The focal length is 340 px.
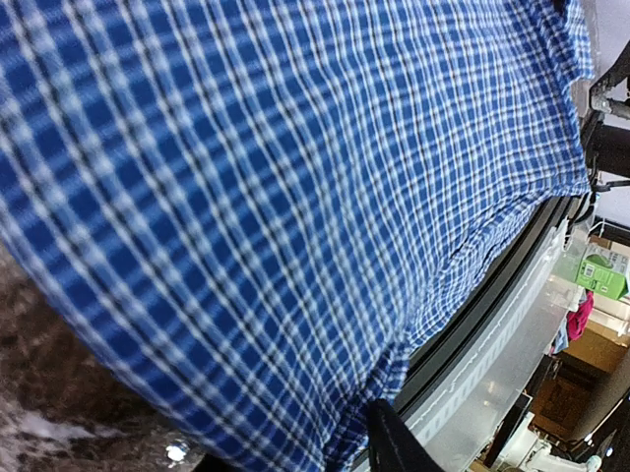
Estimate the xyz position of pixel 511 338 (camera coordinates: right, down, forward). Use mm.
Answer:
(188, 93, 261)

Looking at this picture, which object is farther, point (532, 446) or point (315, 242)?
point (532, 446)

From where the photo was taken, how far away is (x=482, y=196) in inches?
4.38

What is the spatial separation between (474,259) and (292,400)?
0.095 metres

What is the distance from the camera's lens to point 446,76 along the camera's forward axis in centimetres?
8.7

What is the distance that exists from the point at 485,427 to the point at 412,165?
46.1cm

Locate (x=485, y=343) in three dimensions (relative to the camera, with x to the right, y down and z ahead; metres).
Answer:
(0.125, 0.074, 0.205)

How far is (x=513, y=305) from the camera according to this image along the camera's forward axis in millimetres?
221

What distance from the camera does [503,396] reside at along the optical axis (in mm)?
369

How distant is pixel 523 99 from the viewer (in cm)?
10.0

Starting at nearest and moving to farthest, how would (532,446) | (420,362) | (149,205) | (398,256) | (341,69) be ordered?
(149,205) < (341,69) < (398,256) < (420,362) < (532,446)

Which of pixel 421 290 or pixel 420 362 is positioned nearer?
pixel 421 290

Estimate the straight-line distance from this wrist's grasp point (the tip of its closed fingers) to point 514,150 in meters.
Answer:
0.116

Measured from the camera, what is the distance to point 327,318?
2.95 inches

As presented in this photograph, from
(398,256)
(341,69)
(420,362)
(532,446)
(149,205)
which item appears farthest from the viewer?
(532,446)

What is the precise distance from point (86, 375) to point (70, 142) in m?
0.053

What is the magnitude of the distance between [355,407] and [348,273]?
0.140ft

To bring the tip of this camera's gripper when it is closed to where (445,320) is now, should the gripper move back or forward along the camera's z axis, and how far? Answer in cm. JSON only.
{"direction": "forward", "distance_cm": 3.1}

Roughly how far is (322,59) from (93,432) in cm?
10.2

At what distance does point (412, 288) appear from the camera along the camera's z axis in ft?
0.318

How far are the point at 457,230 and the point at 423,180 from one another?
2.9 cm

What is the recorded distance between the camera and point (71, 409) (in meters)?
0.058

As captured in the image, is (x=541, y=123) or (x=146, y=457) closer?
(x=146, y=457)

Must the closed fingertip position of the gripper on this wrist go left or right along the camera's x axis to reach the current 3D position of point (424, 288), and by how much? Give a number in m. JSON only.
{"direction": "right", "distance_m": 0.035}

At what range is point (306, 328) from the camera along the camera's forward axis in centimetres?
7.1

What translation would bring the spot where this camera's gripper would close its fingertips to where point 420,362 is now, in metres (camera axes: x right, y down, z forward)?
(0.054, 0.008, 0.061)

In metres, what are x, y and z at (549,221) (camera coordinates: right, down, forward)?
(0.216, -0.014, 0.246)
